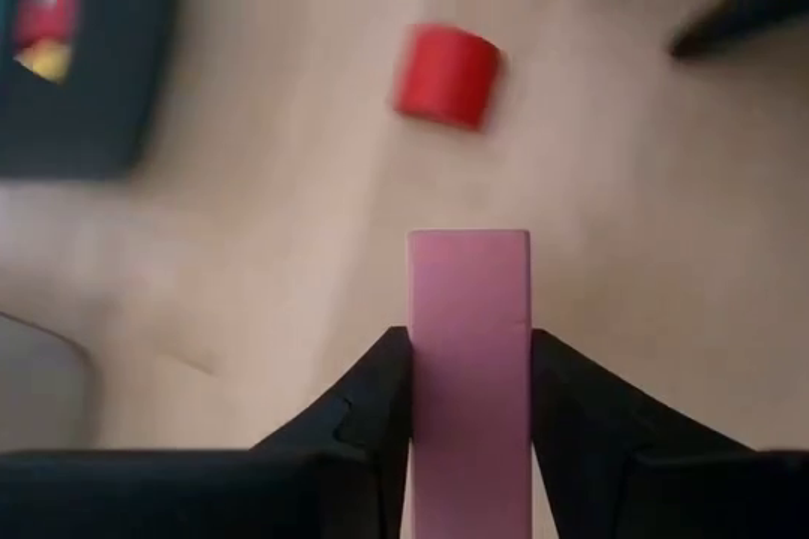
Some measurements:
the dark tray located at (72, 122) left-right relation to gripper:
left
distance from fingertips to the small red block located at (447, 75):
11 centimetres
tool tip to the dark tray located at (72, 122) along axis:
9 centimetres
gap fingertips the long pink block located at (471, 360):
2 centimetres
